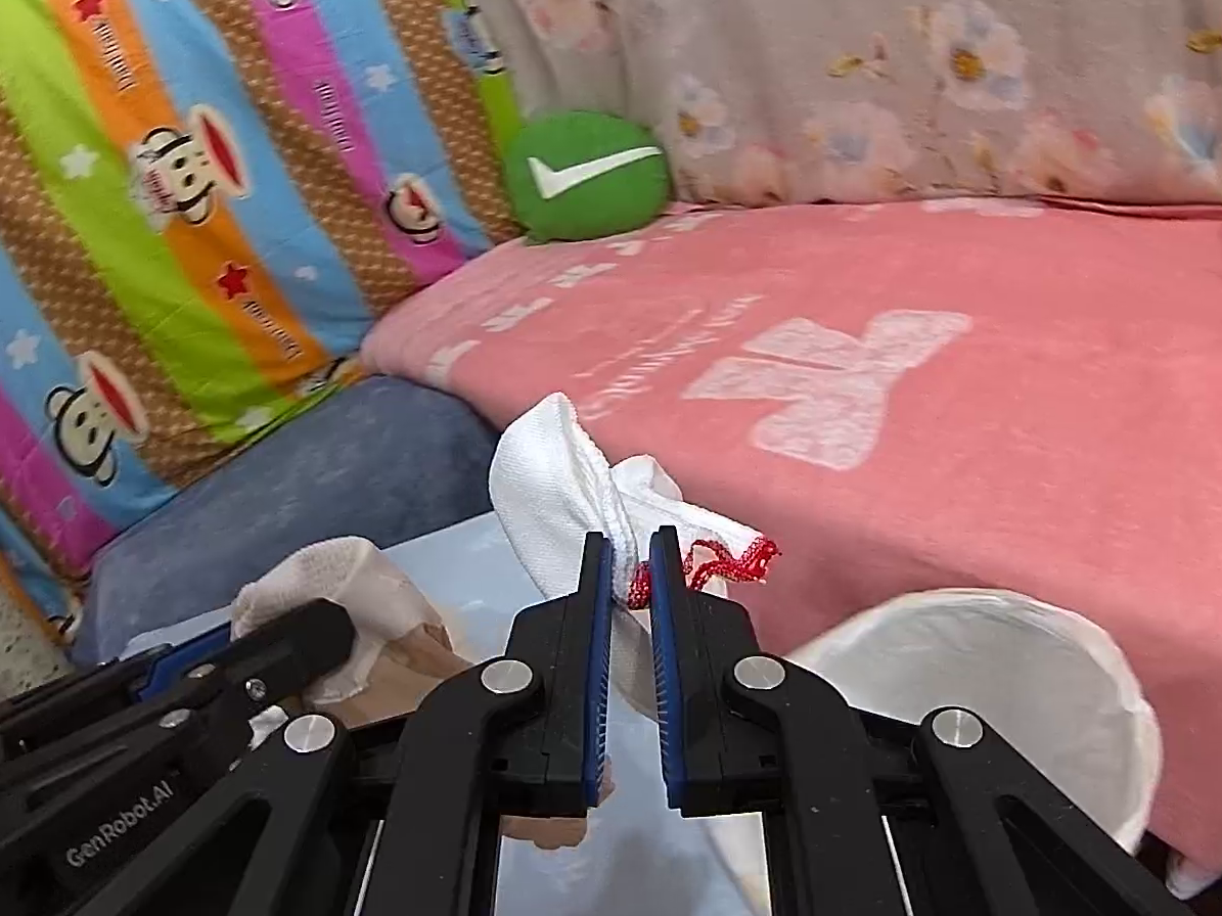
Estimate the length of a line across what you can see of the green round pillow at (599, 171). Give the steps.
Actual size ≈ 35.0 cm
Edge pixels: (507, 188), (666, 159)
Size in the image = √((666 − 507)² + (188 − 159)²) = 162 px
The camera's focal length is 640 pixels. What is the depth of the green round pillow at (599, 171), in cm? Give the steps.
Distance from the camera = focal length × actual size / size in the image = 640 × 35.0 / 162 = 138.3 cm
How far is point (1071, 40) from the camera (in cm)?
58.7
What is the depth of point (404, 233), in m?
1.17
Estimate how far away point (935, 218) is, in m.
0.85
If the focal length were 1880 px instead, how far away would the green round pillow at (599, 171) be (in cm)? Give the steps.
Distance from the camera = focal length × actual size / size in the image = 1880 × 35.0 / 162 = 406.2 cm
